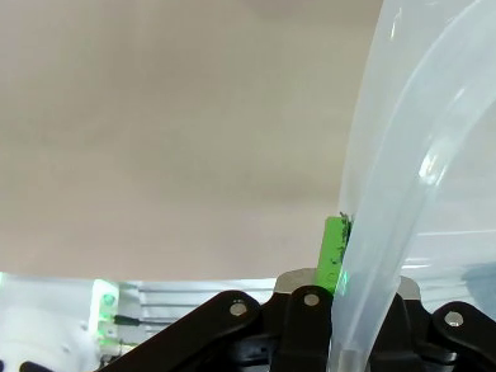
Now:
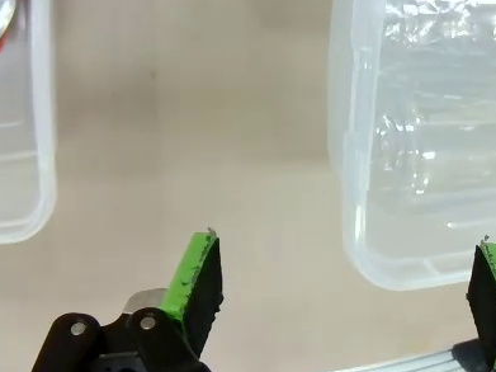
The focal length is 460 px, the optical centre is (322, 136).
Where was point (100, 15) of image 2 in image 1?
out of view
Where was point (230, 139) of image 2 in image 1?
out of view
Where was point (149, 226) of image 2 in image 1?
[110, 51]
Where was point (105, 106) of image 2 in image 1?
out of view
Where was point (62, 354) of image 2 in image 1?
on the gripper
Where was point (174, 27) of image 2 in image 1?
out of view
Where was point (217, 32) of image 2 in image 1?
out of view
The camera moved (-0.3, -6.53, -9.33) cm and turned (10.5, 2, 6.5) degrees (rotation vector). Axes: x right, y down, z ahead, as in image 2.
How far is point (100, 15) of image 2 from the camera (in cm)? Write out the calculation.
Same point in image 1: out of view, so can't triangulate
Depth by eye ≈ 30.8 cm
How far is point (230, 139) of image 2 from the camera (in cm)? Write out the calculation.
Same point in image 1: out of view, so can't triangulate
Depth by eye ≈ 36.7 cm
